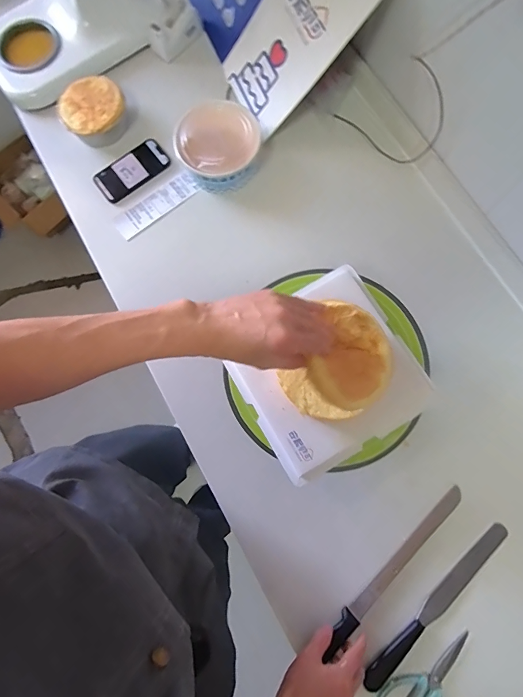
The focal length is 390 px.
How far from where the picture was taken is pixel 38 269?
1637 mm

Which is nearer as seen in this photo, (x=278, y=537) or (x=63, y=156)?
(x=278, y=537)

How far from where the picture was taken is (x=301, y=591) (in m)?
0.622

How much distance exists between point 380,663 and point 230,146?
883mm

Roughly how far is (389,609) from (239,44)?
1067 millimetres

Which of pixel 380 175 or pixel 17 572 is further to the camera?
pixel 380 175

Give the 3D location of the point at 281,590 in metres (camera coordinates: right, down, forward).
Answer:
(0.031, 0.386, 0.624)

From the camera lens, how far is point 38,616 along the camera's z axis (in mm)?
245

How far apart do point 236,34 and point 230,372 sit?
2.354 ft

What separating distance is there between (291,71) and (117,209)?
1.374 ft

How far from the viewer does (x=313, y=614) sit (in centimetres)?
60.7

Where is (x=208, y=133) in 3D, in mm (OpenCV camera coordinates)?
(-97, -396, 721)

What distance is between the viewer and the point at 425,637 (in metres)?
0.594

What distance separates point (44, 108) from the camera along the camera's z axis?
822mm

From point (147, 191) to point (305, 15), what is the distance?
420 millimetres

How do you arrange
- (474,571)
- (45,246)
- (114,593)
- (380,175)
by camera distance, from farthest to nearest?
(45,246) → (380,175) → (474,571) → (114,593)

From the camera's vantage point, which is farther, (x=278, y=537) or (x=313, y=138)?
(x=313, y=138)

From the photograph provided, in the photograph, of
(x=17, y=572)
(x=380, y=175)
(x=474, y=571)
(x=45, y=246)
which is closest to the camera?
(x=17, y=572)

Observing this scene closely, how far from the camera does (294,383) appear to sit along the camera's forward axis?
0.513 m

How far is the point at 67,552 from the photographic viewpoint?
29.0 centimetres

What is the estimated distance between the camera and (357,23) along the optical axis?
2.054 ft

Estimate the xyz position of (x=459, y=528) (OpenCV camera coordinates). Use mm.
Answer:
(318, 290, 629)

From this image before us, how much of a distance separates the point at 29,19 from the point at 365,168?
773 mm
